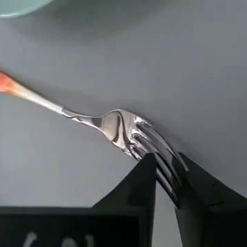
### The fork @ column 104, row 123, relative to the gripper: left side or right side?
Left.

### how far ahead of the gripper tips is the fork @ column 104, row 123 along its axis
Around 2.2 centimeters.

